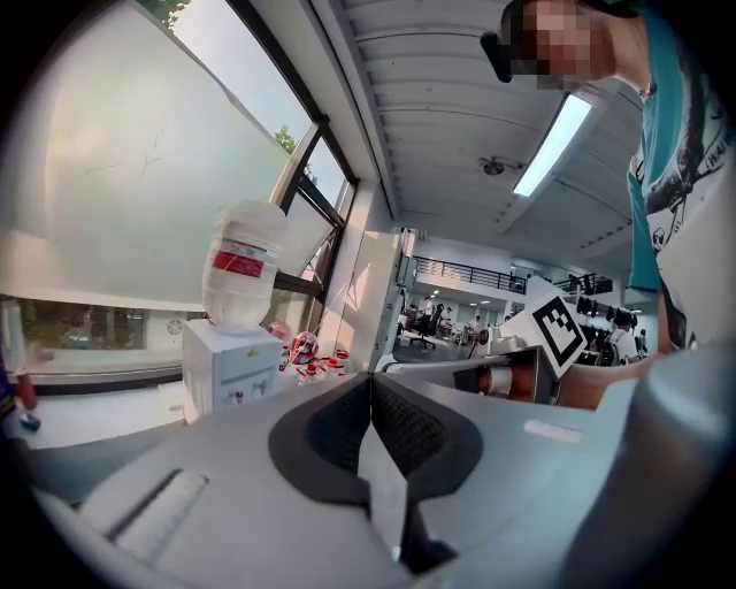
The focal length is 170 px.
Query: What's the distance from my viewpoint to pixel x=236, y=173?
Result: The depth is 0.76 meters.
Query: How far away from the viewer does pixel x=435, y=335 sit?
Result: About 4.43 meters.
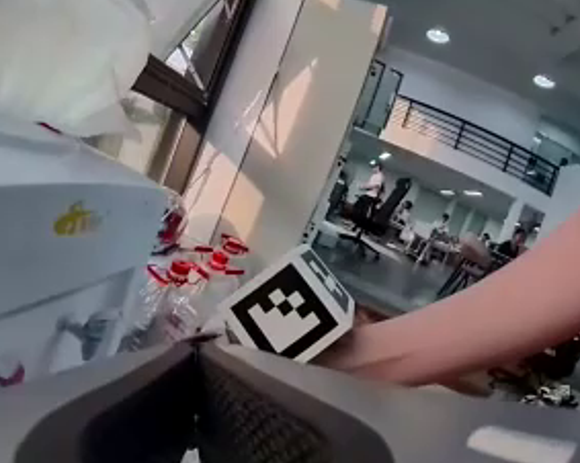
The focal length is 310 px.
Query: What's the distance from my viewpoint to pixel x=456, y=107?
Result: The depth is 5.52 meters.
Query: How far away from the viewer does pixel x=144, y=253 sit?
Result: About 0.34 meters.
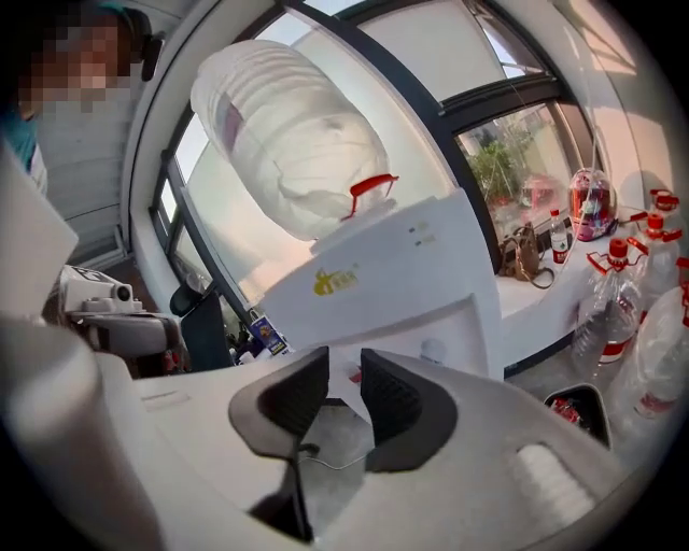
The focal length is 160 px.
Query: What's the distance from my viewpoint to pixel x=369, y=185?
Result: The depth is 0.20 meters.
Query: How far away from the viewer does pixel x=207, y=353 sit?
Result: About 0.68 meters.
